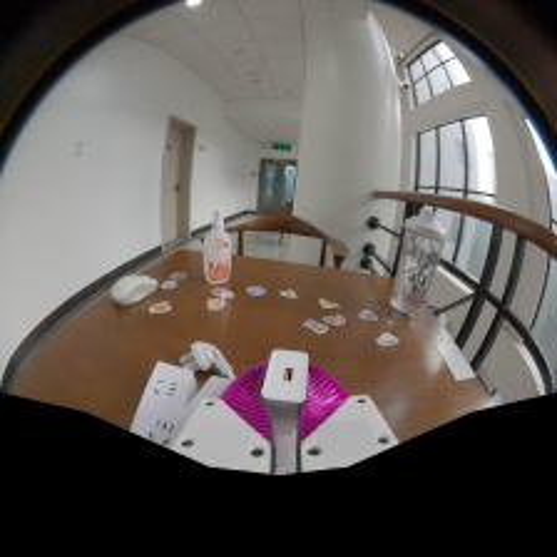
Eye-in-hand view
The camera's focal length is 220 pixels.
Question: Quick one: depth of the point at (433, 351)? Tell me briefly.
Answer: In camera coordinates, the point at (433, 351) has a depth of 10.8 in.

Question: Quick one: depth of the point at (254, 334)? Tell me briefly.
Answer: In camera coordinates, the point at (254, 334) has a depth of 11.9 in.

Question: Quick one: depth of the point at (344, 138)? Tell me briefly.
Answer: In camera coordinates, the point at (344, 138) has a depth of 45.8 in.

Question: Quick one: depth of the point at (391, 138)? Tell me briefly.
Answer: In camera coordinates, the point at (391, 138) has a depth of 46.0 in.

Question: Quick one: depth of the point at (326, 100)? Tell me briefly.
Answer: In camera coordinates, the point at (326, 100) has a depth of 44.1 in.

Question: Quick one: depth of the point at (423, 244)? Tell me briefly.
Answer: In camera coordinates, the point at (423, 244) has a depth of 12.1 in.

